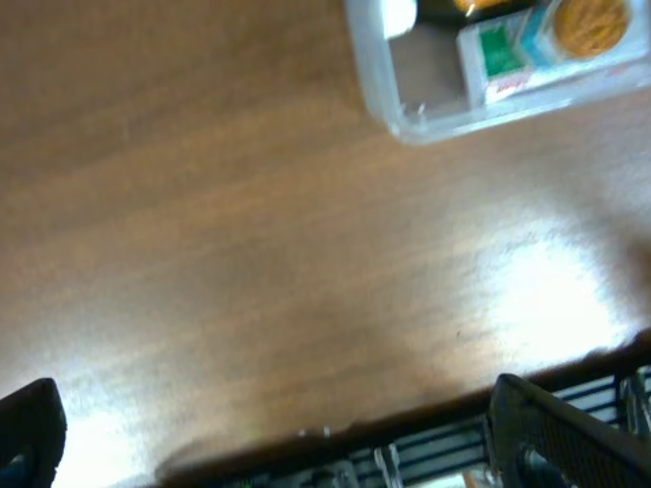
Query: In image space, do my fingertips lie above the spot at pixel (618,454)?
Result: Yes.
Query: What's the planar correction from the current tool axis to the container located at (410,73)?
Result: It's 99 millimeters right and 42 millimeters up.
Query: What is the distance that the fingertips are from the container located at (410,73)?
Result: Around 307 millimeters, I'd say.
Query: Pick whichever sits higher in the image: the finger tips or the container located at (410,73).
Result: The container located at (410,73) is higher in the image.
